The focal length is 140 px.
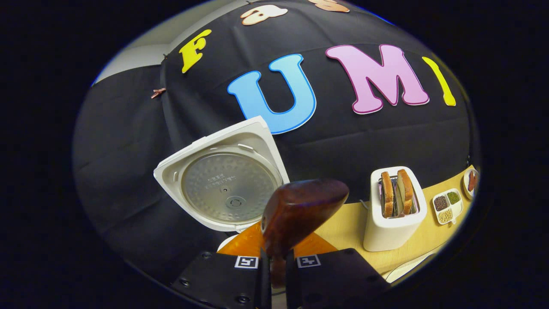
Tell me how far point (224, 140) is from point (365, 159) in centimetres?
46.6

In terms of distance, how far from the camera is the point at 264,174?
223 millimetres

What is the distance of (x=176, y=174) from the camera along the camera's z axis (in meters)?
0.184

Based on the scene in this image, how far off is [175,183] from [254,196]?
0.496 ft

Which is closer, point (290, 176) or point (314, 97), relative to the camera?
point (314, 97)

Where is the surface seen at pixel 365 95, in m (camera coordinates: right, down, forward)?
(0.296, -0.234, 0.332)

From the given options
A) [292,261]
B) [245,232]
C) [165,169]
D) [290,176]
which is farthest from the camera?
[290,176]

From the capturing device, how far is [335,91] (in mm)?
368

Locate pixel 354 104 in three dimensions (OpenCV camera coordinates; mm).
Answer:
(259, -197, 365)

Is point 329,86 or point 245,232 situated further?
point 329,86

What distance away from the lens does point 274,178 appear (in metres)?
0.228

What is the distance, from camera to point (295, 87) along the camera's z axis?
403 millimetres

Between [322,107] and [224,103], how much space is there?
1.203 ft

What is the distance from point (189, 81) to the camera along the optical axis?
0.426 metres

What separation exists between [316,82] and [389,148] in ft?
1.209

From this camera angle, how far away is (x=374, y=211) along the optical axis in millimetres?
209

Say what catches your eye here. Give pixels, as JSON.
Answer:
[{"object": "snack tray", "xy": [447, 207]}, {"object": "toaster", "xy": [392, 210]}]

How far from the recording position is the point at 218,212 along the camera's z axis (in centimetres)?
25.1
